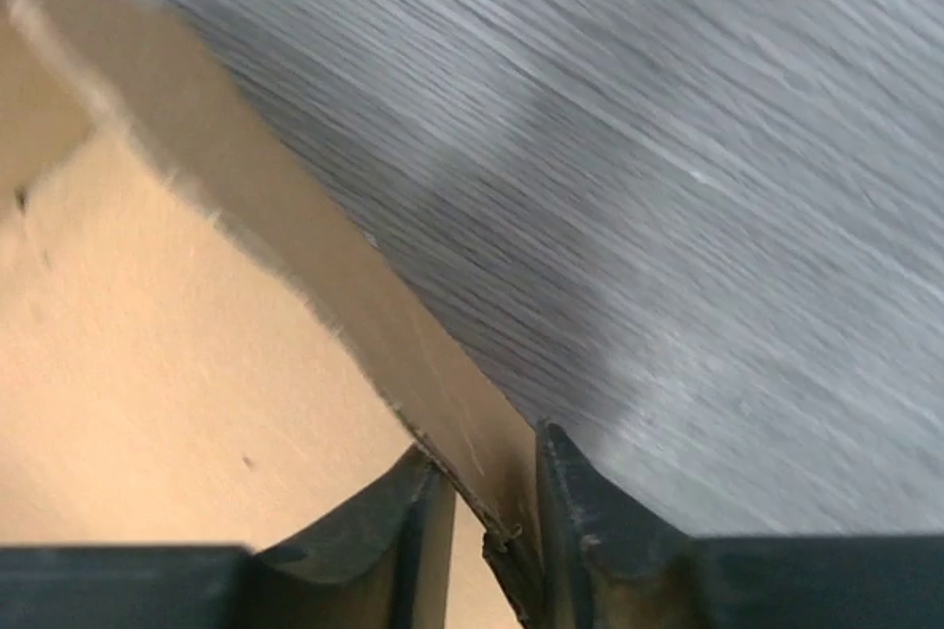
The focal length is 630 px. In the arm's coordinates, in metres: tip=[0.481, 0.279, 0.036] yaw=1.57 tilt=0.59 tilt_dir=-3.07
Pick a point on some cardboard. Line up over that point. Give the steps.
Cardboard: pixel (220, 363)
Spot straight below the gripper: (491, 430)
Offset right in the image: about -0.075 m
Offset up in the image: about 0.011 m
Image right, in the arm's axes = (cos(yaw), sin(yaw)) = (cos(1.57), sin(1.57)) = (0.001, 1.000)
Image up, in the arm's axes = (-sin(yaw), cos(yaw)) = (-1.000, 0.001)
Move = offset right * image right + offset up * image up = -0.075 * (0.001, 1.000) + 0.011 * (-1.000, 0.001) = (-0.011, -0.075) m
New position = tip + move = (0.481, 0.279) + (-0.011, -0.075) = (0.470, 0.204) m
Distance to move = sqrt((-0.011)^2 + (-0.075)^2) = 0.076 m
Lined up before moving (within 0.02 m)? 0.076 >= 0.02, so no
